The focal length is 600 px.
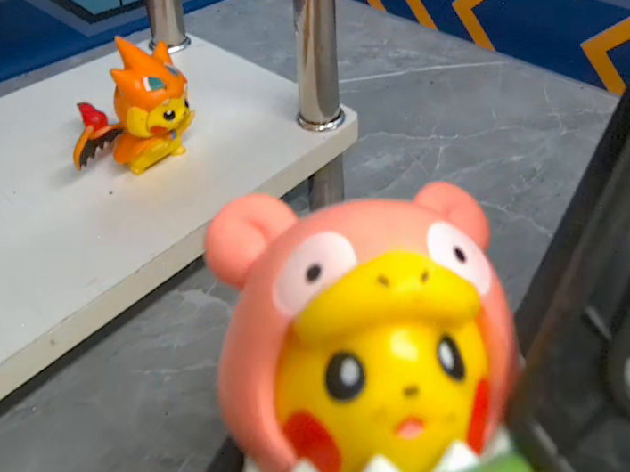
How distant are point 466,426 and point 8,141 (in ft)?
1.220

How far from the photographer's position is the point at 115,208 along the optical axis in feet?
1.077

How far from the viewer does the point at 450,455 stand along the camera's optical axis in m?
0.072

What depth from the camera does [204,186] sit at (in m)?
0.337

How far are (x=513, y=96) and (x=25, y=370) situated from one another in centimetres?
41.5

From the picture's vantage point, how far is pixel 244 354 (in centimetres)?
8.1

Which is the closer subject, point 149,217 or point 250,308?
point 250,308

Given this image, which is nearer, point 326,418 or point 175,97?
point 326,418

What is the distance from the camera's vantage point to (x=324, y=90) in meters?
0.357

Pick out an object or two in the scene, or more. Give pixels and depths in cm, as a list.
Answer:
- pink-hooded yellow figurine [381, 378]: 7.1 cm

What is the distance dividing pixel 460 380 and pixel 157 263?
24.7 cm

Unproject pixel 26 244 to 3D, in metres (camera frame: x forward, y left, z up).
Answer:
(0.313, 0.136, 0.000)

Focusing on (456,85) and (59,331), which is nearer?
(59,331)

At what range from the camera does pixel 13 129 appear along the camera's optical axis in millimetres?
387

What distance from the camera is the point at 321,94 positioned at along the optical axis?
0.359 m

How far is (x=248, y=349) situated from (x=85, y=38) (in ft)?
2.124

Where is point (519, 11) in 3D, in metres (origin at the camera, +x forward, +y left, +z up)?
(0.620, -0.229, 0.236)

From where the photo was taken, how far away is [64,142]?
376 mm
